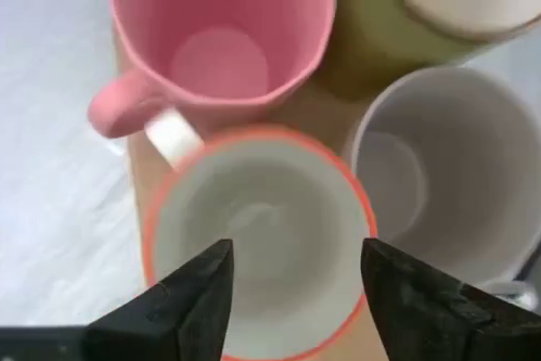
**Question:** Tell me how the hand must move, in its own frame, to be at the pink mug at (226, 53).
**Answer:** left: 3.7 cm; up: 6.6 cm; forward: 13.9 cm

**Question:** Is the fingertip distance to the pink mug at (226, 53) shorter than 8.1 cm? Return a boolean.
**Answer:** false

